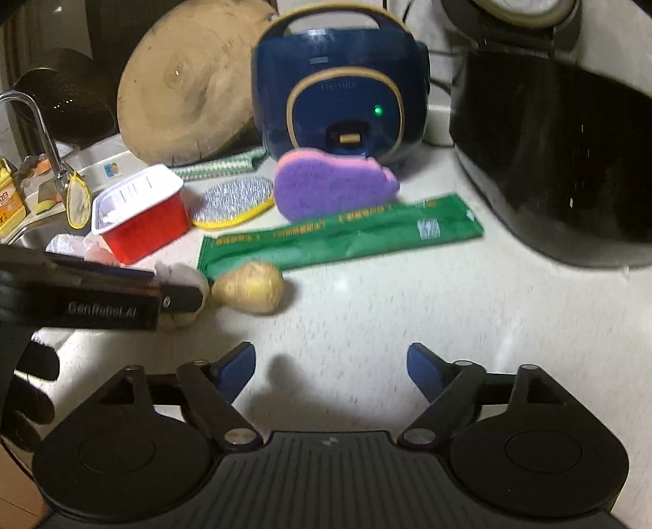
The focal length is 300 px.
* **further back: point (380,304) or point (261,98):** Point (261,98).
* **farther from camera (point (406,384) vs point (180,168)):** Point (180,168).
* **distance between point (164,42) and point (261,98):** 33.3 centimeters.
